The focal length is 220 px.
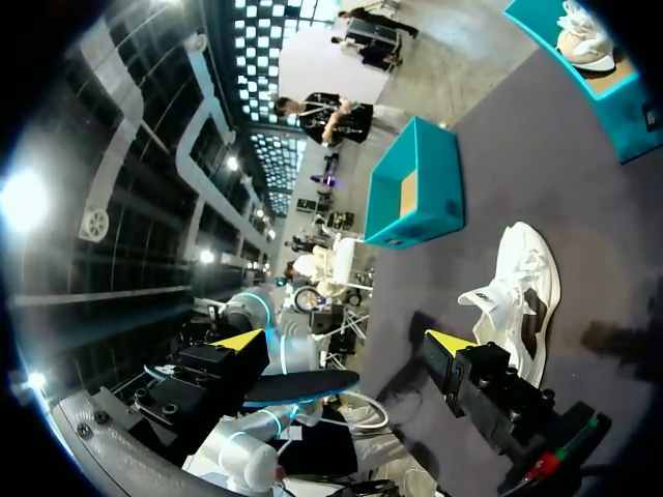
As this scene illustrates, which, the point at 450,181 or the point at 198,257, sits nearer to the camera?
the point at 450,181

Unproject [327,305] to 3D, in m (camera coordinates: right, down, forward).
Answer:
(-0.249, 0.713, 2.966)

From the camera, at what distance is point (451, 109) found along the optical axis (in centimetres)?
169.1

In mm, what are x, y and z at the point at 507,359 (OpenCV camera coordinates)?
(63, 41, 61)

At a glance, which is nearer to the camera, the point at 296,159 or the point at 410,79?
the point at 410,79

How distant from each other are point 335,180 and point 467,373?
276.85 inches

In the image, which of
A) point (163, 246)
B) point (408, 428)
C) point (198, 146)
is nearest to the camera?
point (408, 428)

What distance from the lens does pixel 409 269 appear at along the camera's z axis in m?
0.705

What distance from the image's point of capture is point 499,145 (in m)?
0.349

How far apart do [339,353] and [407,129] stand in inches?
130.93

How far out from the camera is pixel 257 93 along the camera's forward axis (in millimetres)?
4498

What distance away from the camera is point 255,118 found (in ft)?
18.250

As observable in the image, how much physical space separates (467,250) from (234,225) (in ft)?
24.847

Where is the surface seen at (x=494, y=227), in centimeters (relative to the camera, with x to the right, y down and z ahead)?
(30.4, -5.6, 37.0)

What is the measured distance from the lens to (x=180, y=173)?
3.985 meters

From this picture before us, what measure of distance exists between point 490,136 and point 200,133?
6.356 m

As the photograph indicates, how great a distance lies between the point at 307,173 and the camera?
22.569 ft

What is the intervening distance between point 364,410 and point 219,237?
7.111 m

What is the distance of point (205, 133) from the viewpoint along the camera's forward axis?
437.9cm

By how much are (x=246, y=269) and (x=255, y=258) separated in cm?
52.2

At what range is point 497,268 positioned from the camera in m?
0.294

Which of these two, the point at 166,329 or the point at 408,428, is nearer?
the point at 408,428

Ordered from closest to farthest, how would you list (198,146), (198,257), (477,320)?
1. (477,320)
2. (198,146)
3. (198,257)
